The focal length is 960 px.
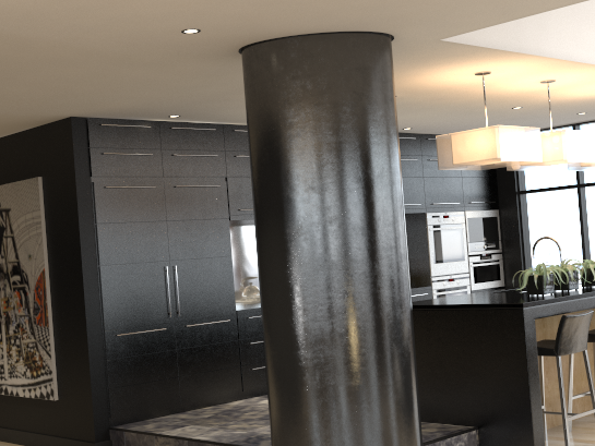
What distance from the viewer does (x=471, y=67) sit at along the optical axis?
6.94m

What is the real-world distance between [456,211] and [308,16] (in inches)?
251

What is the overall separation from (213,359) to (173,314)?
0.60 metres

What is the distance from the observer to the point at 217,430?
7.21 m

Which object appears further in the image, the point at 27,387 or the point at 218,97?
the point at 27,387

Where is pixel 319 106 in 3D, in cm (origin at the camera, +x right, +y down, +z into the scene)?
(12, -66, 546)

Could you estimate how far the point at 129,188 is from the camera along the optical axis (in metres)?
7.97

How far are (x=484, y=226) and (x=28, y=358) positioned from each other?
570cm

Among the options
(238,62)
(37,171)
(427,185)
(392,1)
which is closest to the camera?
(392,1)

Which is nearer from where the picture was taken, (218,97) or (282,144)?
(282,144)

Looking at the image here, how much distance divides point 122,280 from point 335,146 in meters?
3.04

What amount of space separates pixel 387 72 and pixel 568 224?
623 centimetres

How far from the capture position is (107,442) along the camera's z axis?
7616 mm

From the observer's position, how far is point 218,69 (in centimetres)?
626

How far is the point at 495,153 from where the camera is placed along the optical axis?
6.84 meters

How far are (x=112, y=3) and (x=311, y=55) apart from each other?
4.43 feet

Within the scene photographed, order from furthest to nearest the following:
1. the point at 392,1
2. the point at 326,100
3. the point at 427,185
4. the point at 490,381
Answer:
the point at 427,185
the point at 490,381
the point at 326,100
the point at 392,1

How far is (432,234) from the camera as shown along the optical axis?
35.4 feet

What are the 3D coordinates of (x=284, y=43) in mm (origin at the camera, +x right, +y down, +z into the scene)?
(-76, -1023, 5503)

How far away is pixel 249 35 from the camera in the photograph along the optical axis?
5.39 meters

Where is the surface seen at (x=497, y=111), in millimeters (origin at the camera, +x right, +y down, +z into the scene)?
(1945, -1083, 9492)

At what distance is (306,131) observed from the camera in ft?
17.9
